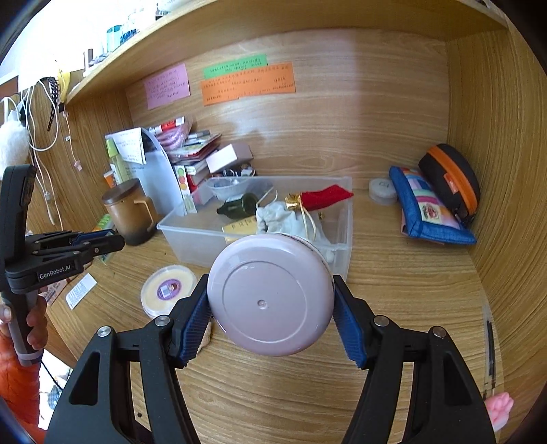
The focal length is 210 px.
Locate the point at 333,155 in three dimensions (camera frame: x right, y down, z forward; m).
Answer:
(0.129, -0.147, 0.404)

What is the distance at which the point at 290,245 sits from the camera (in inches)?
3.38

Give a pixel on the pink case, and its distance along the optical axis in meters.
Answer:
(270, 301), 0.086 meters

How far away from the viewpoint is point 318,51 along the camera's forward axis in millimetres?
280

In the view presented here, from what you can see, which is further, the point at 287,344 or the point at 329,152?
the point at 329,152

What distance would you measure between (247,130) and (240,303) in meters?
0.414

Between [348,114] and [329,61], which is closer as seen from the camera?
[329,61]

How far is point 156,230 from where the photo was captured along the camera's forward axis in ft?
1.319

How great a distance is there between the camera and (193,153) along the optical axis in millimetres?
364

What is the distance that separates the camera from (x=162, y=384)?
0.137 feet

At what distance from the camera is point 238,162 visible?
41.5 centimetres

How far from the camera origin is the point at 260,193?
1.208 feet

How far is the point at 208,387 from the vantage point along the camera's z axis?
0.515 feet

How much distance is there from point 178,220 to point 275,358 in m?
0.242

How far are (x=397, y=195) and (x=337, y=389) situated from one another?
353mm

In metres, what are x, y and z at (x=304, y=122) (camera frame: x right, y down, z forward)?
(0.068, -0.208, 0.382)

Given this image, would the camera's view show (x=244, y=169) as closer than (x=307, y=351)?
No

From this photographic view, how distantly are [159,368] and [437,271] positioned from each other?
0.320 m
